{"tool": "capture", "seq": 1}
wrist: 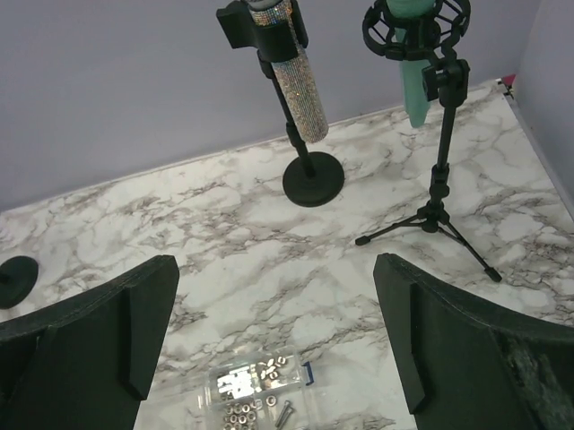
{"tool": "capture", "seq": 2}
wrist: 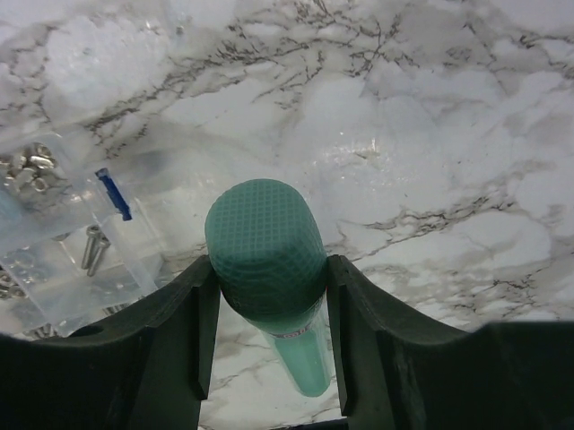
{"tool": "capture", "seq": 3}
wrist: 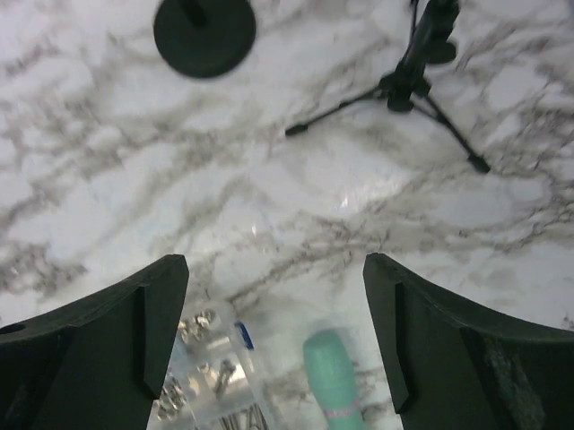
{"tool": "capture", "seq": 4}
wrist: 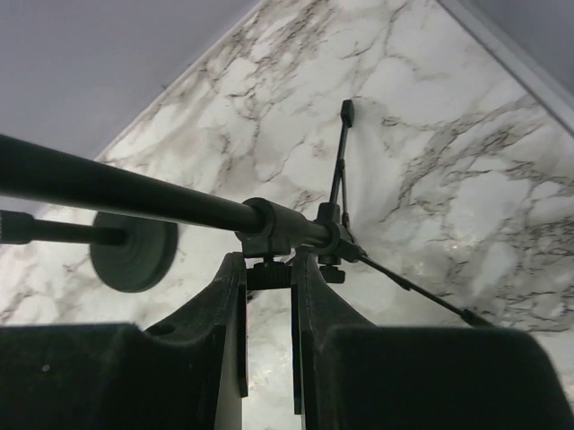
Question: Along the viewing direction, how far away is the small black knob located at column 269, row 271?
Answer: 136 millimetres

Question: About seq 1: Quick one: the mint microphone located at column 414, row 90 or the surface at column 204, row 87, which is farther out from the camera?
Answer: The surface at column 204, row 87

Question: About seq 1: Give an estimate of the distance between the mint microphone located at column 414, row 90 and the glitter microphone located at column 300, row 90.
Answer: 125 millimetres

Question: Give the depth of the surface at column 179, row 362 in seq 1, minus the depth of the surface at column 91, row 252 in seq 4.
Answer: 170 millimetres

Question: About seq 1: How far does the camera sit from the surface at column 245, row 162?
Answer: 693 millimetres

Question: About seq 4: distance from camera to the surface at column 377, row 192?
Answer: 277 millimetres

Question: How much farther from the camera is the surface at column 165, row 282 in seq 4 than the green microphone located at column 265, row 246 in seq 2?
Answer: 230 millimetres

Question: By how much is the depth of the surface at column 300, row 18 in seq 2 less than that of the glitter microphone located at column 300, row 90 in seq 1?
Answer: 215 millimetres

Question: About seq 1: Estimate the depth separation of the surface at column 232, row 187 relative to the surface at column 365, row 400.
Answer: 221 millimetres

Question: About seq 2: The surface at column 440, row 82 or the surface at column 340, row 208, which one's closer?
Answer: The surface at column 440, row 82

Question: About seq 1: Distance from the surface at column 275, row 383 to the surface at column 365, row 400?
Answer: 122 millimetres

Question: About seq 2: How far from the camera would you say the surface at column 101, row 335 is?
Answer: 67 millimetres

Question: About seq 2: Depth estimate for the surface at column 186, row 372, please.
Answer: 90 millimetres

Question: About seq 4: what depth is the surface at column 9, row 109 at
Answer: 321 millimetres

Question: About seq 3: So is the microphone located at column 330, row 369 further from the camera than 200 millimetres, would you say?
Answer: Yes

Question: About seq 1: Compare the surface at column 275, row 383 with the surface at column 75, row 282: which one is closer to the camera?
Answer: The surface at column 275, row 383

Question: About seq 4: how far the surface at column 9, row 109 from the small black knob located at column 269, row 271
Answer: 333 millimetres

